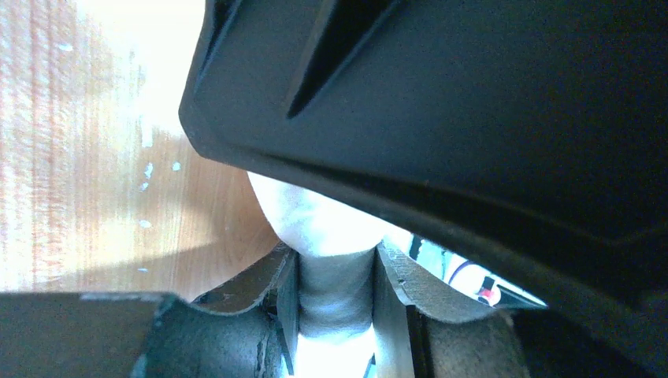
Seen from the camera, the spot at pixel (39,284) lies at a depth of 3 inches.
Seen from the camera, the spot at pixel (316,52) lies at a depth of 2 inches.
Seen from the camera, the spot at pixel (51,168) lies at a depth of 3 inches.
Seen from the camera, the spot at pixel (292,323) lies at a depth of 4 inches.
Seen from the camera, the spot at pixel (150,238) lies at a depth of 4 inches.
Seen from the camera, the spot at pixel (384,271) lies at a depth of 4 inches.
